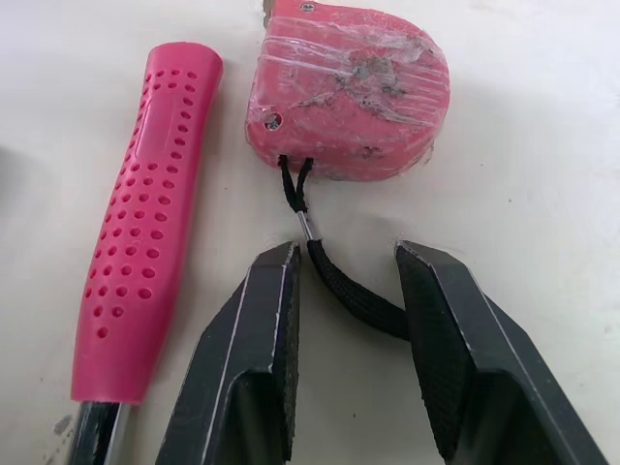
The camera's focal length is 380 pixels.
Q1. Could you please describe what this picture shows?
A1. The picture shows two black gripper jaws on either side of the black strap of a worn pink tape measure, with a dimpled pink tool handle lying to the left on a white surface.

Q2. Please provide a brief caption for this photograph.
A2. Pink tape measure and pink tool handle

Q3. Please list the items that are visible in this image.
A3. A pink tape measure with a black wrist strap, a pink tool handle and two black gripper jaws are visible on a white surface.

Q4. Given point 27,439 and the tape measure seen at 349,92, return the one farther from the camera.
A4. The tape measure seen at 349,92.

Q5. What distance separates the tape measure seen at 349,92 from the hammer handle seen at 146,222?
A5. 0.062m.

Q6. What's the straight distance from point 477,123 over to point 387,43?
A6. 0.040m.

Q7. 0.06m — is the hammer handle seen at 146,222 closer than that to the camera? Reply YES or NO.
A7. NO.

